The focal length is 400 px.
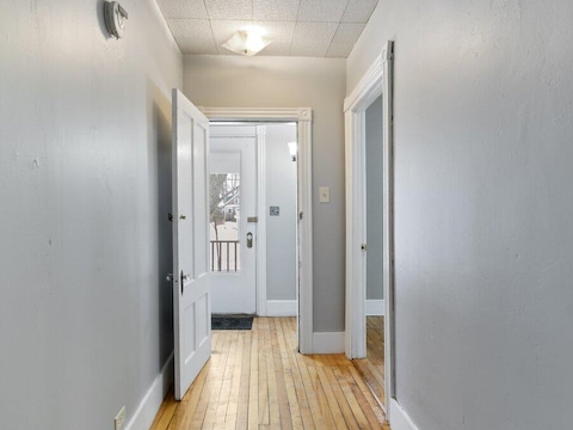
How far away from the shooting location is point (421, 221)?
5.89ft

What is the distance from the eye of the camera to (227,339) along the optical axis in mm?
3684

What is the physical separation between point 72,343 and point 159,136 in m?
1.53

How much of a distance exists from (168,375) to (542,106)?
8.26ft

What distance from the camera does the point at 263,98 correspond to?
10.8 feet

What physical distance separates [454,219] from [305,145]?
1966 millimetres

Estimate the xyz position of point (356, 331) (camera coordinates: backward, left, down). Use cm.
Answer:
(-321, -56, 94)

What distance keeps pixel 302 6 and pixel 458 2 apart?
129cm

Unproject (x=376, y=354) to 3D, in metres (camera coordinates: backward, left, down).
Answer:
(-3.35, -0.75, 1.17)

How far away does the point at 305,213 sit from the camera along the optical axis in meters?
3.29

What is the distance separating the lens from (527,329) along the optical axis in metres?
1.06

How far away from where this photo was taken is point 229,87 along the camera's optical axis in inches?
128

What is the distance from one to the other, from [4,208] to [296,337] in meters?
3.15

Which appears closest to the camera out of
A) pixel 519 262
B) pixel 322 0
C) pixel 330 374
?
pixel 519 262

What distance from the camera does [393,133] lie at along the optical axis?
220 cm

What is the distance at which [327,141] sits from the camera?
3341 mm

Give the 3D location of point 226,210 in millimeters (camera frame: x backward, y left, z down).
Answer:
(-4573, 702, -47)

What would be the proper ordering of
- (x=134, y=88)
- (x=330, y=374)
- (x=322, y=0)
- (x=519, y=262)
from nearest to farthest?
1. (x=519, y=262)
2. (x=134, y=88)
3. (x=322, y=0)
4. (x=330, y=374)

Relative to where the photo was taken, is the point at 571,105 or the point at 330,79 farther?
the point at 330,79

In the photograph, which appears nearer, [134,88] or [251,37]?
[134,88]

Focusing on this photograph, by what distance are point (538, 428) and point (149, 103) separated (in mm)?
2232

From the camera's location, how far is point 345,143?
3306 mm
